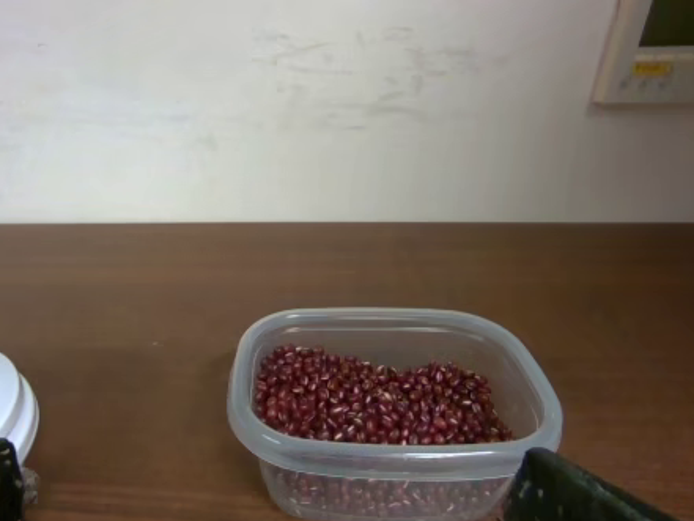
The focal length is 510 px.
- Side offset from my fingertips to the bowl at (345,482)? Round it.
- Should be 3 centimetres to the right.
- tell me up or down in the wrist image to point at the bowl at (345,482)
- Go down.
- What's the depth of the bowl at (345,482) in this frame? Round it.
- Close to 24 centimetres.
